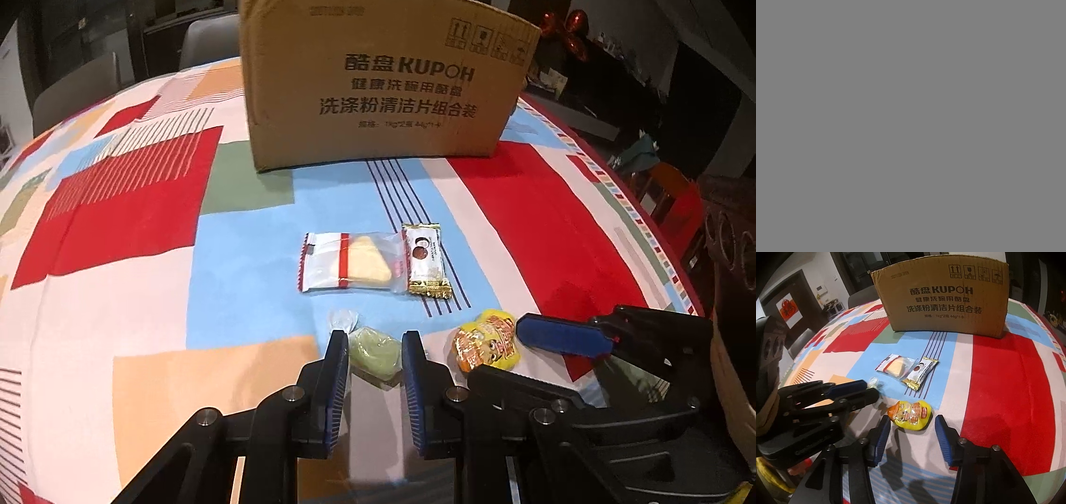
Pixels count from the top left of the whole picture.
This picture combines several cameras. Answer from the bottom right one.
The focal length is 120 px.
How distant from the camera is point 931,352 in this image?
0.620 feet

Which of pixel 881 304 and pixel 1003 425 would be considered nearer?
pixel 1003 425

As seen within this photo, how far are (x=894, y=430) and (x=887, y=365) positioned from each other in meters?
0.10

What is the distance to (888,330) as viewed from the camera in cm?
27.0

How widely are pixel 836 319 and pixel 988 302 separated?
3.238 feet

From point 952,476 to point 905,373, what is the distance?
0.14 meters

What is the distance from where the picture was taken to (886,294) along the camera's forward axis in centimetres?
17.1

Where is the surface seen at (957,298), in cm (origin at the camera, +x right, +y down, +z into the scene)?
(7.1, -13.8, 14.2)

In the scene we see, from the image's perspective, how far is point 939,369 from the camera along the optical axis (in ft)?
0.54

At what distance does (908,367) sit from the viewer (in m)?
0.17

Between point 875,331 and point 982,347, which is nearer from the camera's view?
point 982,347

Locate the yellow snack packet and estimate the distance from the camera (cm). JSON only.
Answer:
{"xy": [910, 415], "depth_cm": 12.1}

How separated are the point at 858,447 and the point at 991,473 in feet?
0.29

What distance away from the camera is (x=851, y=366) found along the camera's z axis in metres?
0.23

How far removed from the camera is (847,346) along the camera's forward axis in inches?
11.40

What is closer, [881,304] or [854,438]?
[854,438]

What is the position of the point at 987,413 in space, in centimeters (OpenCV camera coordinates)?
(8.6, 3.2, 11.5)

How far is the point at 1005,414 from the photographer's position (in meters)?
0.11
